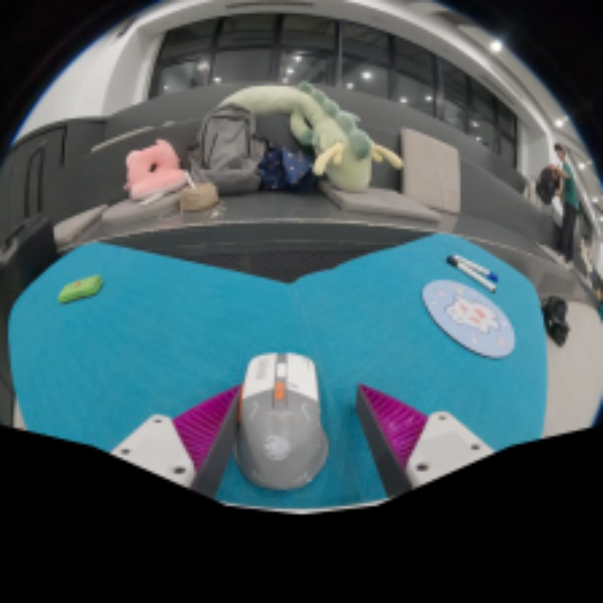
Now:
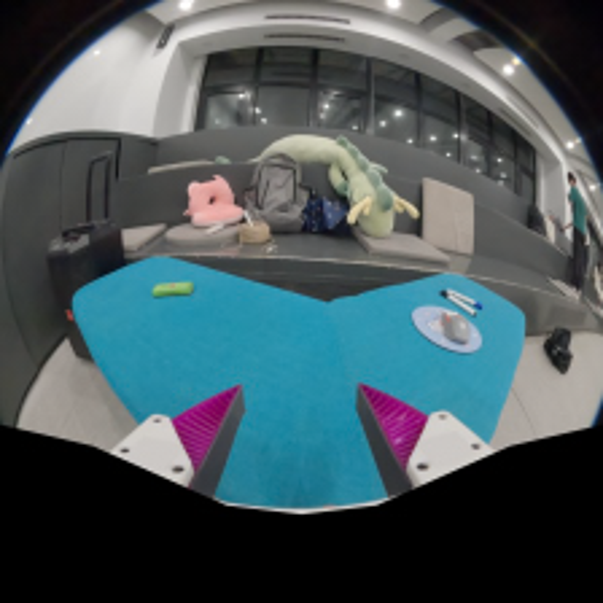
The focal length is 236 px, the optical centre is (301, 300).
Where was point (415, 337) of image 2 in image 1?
[436, 340]
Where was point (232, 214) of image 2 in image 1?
[174, 178]
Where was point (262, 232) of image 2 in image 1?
[207, 195]
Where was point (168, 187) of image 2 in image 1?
[109, 162]
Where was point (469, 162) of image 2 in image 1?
[447, 122]
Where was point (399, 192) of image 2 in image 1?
[376, 139]
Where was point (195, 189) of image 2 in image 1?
[133, 158]
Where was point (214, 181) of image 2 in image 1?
[155, 146]
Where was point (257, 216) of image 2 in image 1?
[202, 177]
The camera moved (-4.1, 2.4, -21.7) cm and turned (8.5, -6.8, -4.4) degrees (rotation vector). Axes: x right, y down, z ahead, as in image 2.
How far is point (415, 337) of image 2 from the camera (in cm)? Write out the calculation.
In image 1: (436, 340)
Lens distortion: too large to triangulate
Depth by eye ≈ 45.0 cm
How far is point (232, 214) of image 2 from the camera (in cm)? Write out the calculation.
In image 1: (174, 178)
Lens distortion: too large to triangulate
Depth by eye ≈ 114.4 cm
